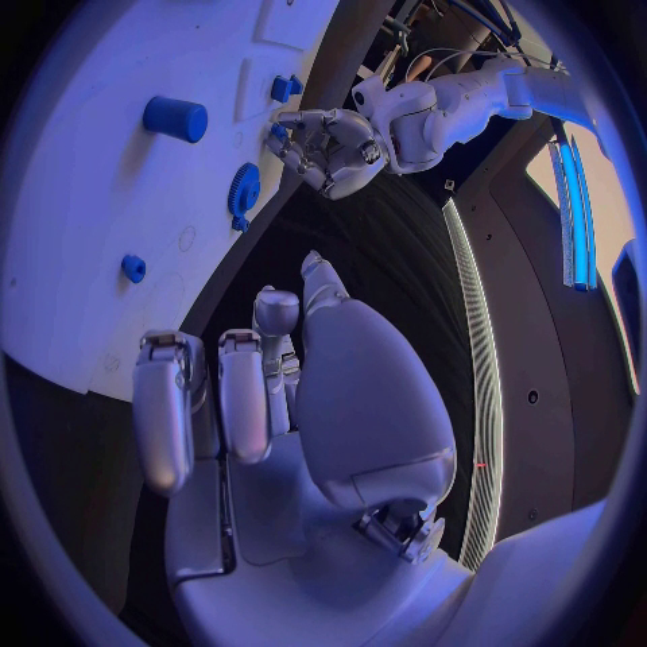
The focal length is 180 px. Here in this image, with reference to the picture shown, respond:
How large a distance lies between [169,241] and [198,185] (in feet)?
0.164

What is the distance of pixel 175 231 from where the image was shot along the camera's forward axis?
12.7 cm

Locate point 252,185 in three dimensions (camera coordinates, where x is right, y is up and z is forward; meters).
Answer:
(-0.085, 0.142, 0.199)

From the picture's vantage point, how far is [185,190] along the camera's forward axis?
0.377 feet

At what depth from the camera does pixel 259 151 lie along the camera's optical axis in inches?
7.81

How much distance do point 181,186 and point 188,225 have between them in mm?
38

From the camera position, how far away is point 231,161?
155 millimetres

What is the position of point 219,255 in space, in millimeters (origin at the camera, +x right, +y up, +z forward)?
(-145, 78, 233)

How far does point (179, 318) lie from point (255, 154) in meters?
0.198

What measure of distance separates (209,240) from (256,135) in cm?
12.1

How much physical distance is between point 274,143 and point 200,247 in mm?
148

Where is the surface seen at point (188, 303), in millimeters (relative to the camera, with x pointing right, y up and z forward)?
(-168, 19, 198)

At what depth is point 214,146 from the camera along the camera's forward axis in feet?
0.392

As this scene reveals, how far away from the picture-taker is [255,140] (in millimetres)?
175

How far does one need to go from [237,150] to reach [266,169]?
103mm

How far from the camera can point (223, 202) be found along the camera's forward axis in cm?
18.2

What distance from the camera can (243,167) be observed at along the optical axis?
18.0 centimetres

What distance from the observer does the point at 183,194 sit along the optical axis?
0.380 feet
